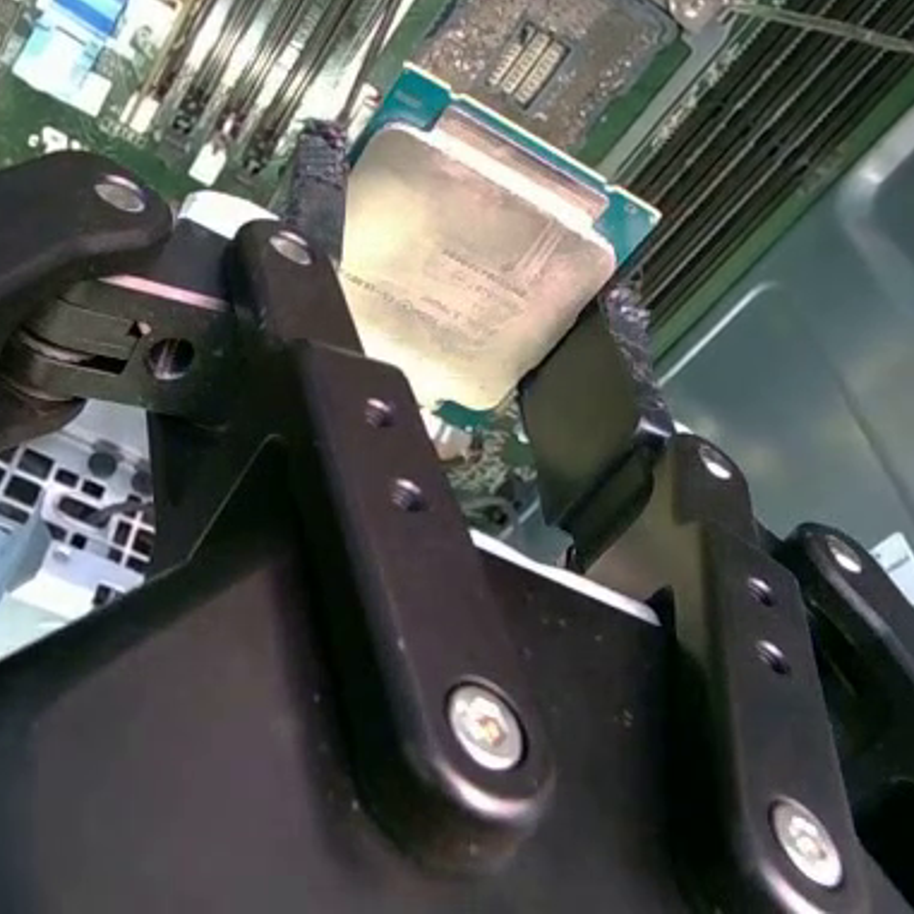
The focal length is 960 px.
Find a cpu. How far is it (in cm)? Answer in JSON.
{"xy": [492, 241], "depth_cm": 14.2}
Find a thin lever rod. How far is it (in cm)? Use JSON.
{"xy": [840, 27], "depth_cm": 23.2}
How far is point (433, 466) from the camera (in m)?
0.083
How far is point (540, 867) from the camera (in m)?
0.063
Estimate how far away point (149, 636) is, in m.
0.063
